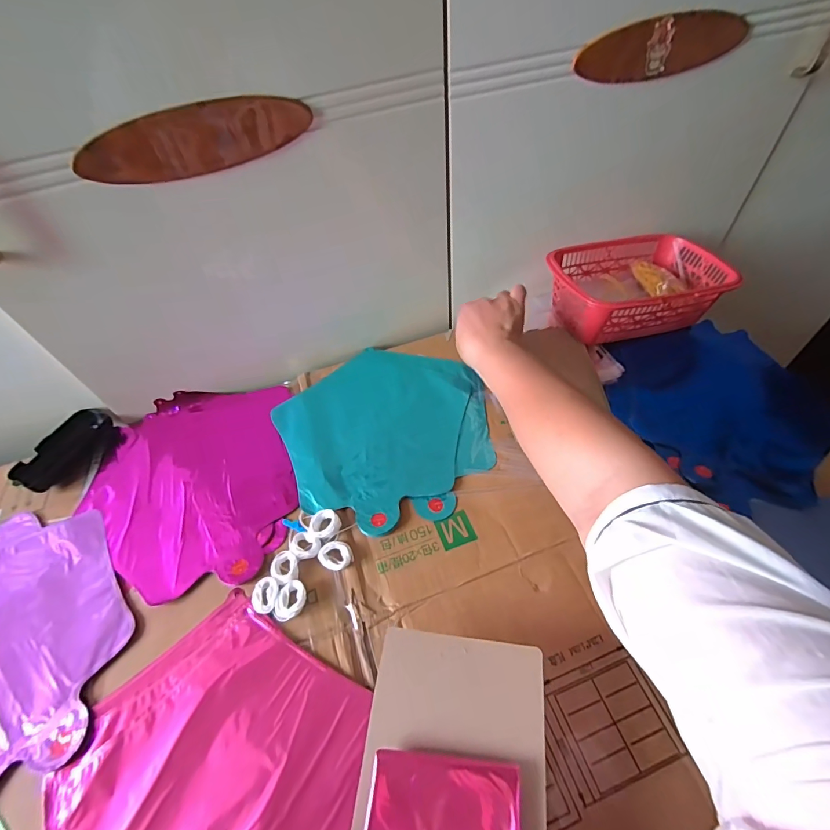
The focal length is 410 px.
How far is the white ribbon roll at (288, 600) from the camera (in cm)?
36.3
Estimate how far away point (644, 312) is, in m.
0.51
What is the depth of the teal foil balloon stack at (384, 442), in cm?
48.2
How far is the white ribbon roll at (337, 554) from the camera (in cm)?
38.7
